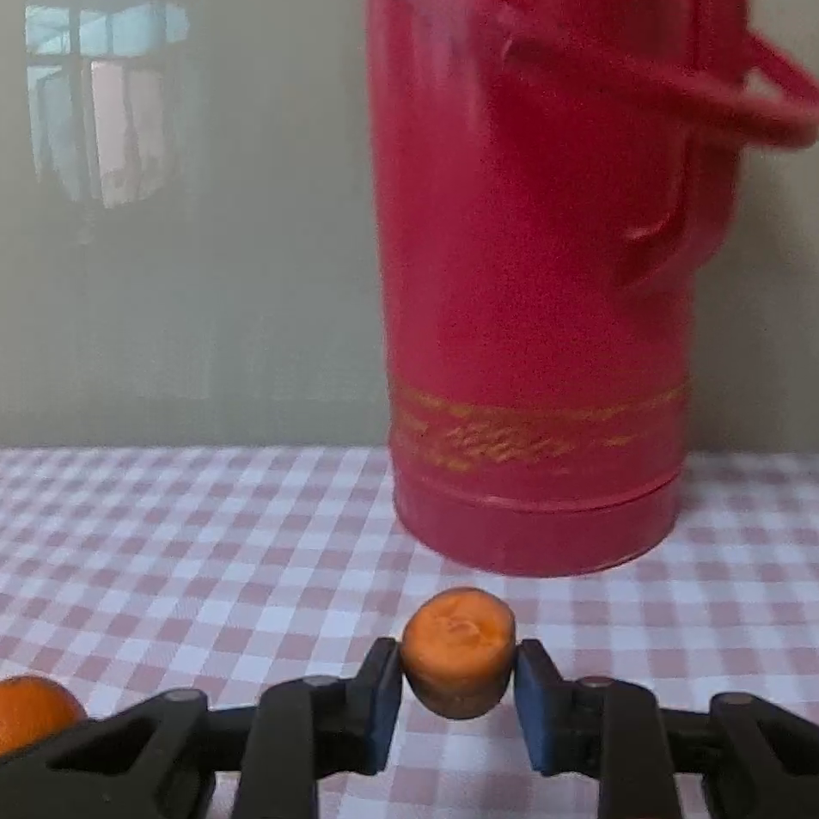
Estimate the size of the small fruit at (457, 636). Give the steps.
Real span ≈ 2.9 cm
Endpoints: (457, 588), (457, 718)
Apparent span = 718 - 588 = 130 px
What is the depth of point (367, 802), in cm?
19.0
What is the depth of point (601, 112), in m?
0.185
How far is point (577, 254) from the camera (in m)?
0.218
